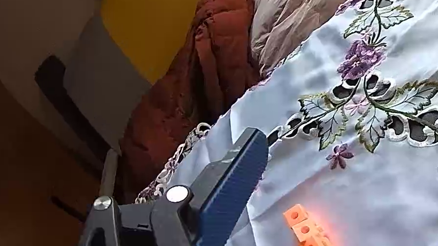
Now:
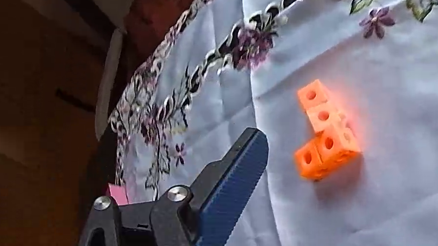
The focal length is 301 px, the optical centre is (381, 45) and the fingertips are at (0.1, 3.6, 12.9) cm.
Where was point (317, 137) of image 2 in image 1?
[302, 245]
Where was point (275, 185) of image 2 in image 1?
out of view
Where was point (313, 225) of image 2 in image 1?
out of view
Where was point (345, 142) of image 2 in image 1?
out of view
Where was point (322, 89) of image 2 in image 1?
[303, 210]
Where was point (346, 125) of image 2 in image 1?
[323, 235]
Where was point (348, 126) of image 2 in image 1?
[326, 236]
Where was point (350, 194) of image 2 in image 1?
out of view
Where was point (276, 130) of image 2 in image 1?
[270, 243]
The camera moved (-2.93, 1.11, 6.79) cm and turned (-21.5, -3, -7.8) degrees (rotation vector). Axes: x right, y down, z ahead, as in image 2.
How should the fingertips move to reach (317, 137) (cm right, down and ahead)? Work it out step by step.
Match in image 1: (302, 245)
Lens distortion: too large to triangulate
Depth by eye ≈ 18.7 cm
Right of the camera ≈ -4.2 cm
Down from the camera ≈ 6.0 cm
Offset = (right, down, depth) - fingertips = (-4.2, 6.0, 18.7) - (0.1, 3.6, 12.9) = (-4.3, 2.4, 5.8) cm
Would closing now pinch that exact spot? no
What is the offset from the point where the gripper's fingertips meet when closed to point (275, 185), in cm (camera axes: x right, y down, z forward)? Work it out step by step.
Match in image 1: out of view, so can't triangulate
Depth by eye ≈ 20.2 cm
Right of the camera ≈ -8.1 cm
Down from the camera ≈ 10.6 cm
Offset = (right, down, depth) - fingertips = (-8.1, 10.6, 20.2) - (0.1, 3.6, 12.9) = (-8.2, 7.0, 7.3) cm
Would closing now pinch that exact spot? no
